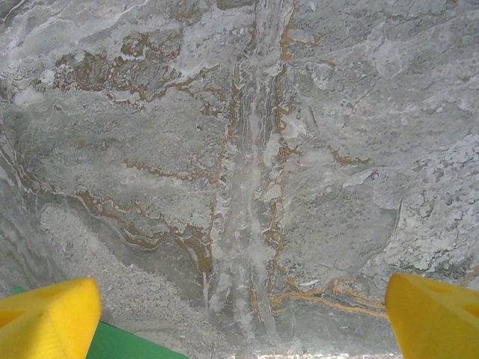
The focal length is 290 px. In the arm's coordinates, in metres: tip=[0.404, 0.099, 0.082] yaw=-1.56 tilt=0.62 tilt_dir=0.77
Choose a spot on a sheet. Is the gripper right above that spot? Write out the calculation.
Sheet: at (123, 346)
Spot straight below the gripper: (297, 246)
Error right in the picture: about -0.128 m
Error up in the picture: about -0.085 m
Picture right, in the arm's axes = (cos(yaw), sin(yaw)) = (cos(-1.56), sin(-1.56)) = (0.011, -1.000)
Picture up, in the arm's axes = (-sin(yaw), cos(yaw)) = (1.000, 0.011)
Move = error right * picture right + error up * picture up = -0.128 * (0.011, -1.000) + (-0.085) * (1.000, 0.011) = (-0.086, 0.127) m
Goal = tip + move = (0.404, 0.099) + (-0.086, 0.127) = (0.318, 0.226) m
Length of the move = sqrt((-0.086)^2 + 0.127^2) = 0.153 m
Lined up (within 0.02 m)? 0.153 >= 0.02, so no
